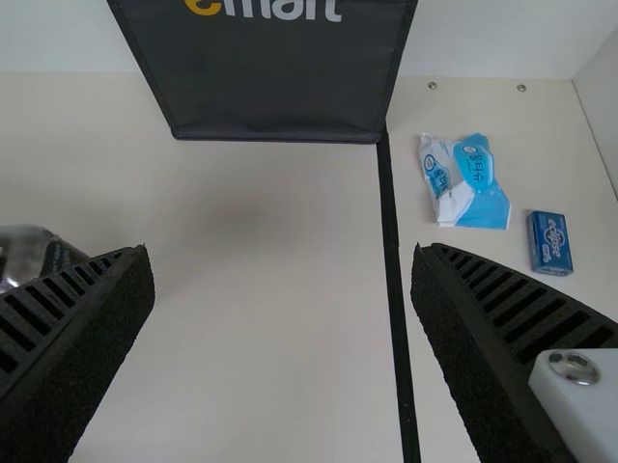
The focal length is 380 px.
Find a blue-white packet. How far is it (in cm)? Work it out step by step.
Pixel: (468, 198)
Edges: (429, 191), (493, 173)
Apparent size = √((493 − 429)² + (191 − 173)²) = 66 px
Real size ≈ 7.9 cm
Distance from the camera = focal length × real size ÷ apparent size = 380 × 7.9 ÷ 66 = 45.5 cm
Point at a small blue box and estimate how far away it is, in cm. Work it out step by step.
Pixel: (547, 236)
Edges: (544, 213), (553, 274)
Apparent size = √((553 − 544)² + (274 − 213)²) = 62 px
Real size ≈ 7.8 cm
Distance from the camera = focal length × real size ÷ apparent size = 380 × 7.8 ÷ 62 = 47.8 cm
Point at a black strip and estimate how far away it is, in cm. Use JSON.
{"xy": [384, 171], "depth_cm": 51.7}
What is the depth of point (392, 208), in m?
0.49
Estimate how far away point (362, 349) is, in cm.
41.6
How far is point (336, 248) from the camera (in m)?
0.47
